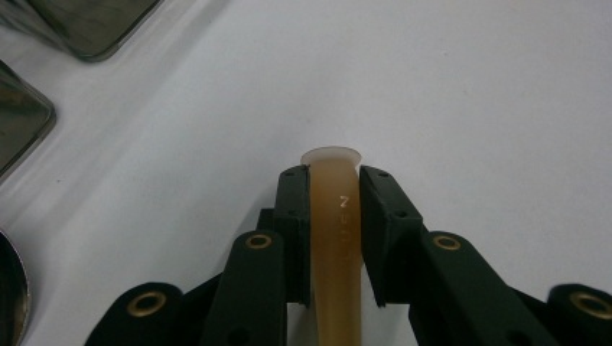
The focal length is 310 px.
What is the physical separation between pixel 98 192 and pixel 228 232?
0.166ft

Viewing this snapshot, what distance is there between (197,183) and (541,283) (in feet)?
0.40

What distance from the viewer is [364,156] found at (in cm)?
12.0

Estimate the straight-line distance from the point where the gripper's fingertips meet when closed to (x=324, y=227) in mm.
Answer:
34

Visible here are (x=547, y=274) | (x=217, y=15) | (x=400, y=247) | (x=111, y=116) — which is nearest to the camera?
(x=400, y=247)

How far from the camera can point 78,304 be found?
0.322 ft

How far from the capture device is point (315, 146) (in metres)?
0.12

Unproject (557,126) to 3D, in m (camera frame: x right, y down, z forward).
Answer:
(0.103, -0.019, 0.126)

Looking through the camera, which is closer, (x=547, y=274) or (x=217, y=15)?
(x=547, y=274)

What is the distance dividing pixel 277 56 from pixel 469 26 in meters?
0.09

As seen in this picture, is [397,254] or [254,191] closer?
[397,254]

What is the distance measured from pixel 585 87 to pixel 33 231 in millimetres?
223

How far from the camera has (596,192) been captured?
11.5cm

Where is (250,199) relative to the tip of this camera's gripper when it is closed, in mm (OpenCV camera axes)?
(-30, 3, 0)

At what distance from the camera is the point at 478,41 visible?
5.65 inches

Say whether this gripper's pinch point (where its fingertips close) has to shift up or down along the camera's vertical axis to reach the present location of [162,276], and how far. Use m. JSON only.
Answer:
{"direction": "down", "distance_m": 0.027}

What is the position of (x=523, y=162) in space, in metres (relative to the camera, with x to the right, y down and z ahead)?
(0.084, -0.004, 0.120)

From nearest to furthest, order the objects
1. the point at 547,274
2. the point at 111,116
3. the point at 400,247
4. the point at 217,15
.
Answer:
the point at 400,247, the point at 547,274, the point at 111,116, the point at 217,15

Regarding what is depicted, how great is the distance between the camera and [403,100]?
130 mm

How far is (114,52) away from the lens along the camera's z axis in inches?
5.41

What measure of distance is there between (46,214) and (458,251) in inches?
5.15

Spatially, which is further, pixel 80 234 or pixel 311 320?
pixel 80 234

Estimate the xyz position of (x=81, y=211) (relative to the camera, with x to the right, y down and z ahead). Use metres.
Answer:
(-0.079, 0.014, 0.110)

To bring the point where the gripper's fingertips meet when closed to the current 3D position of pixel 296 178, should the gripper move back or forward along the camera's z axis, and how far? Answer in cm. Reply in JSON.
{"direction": "back", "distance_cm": 2.6}

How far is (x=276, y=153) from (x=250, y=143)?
0.01m

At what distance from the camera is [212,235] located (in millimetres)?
107

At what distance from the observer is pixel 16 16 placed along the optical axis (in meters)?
0.13
